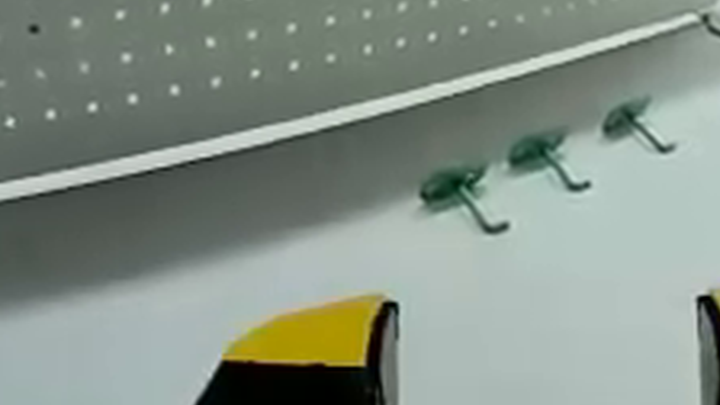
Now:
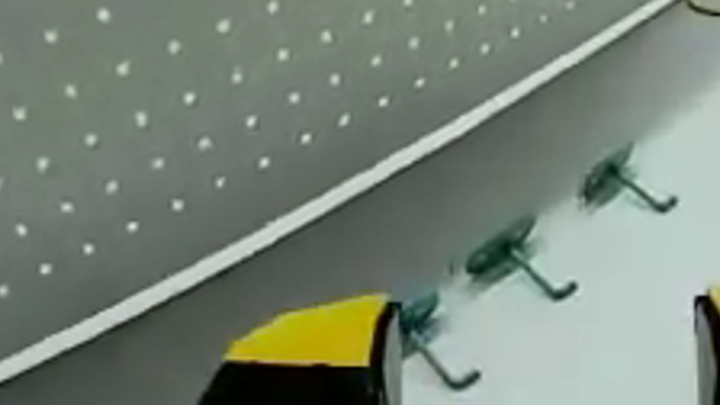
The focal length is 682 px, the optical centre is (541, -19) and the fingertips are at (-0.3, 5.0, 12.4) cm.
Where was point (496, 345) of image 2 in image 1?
[523, 215]
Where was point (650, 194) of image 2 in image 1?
[657, 139]
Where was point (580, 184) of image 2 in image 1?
[603, 120]
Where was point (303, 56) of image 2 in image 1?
out of view
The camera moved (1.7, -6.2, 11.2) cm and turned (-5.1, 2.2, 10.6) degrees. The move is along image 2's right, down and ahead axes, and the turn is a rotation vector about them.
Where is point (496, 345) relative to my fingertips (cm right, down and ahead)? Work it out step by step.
Match in image 1: (523, 215)
Lens distortion: too large to triangulate
Depth by eye ≈ 26.8 cm
Right of the camera ≈ -2.0 cm
Down from the camera ≈ 15.9 cm
Offset = (right, down, depth) - fingertips = (-2.0, 15.9, 26.8) - (-0.3, 5.0, 12.4) = (-1.7, 10.9, 14.4) cm
Would the fingertips close on that exact spot? no
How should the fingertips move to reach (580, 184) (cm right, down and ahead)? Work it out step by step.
Match in image 1: (603, 120)
Lens distortion: small
Corrected for the turn = (603, 120) rotated by (5.1, -2.2, -10.6) degrees = (595, 47)
Shift in y = 47 - 184 = -137 px
Pixels from centre = 47 - (-19) = 66 px
Depth = (focal length * move down - pixels from centre * move ahead) / shift = (682 * (-6.2) - 66 * 11.2) / (-137) = (-4228.4 - 739.2) / (-137) = -4967.6 / (-137) = 36.3 cm
Right of the camera ≈ 2.1 cm
Down from the camera ≈ 11.2 cm
Offset = (right, down, depth) - fingertips = (2.1, 11.2, 36.3) - (-0.3, 5.0, 12.4) = (2.4, 6.2, 23.9) cm
Would the fingertips close on that exact spot? no
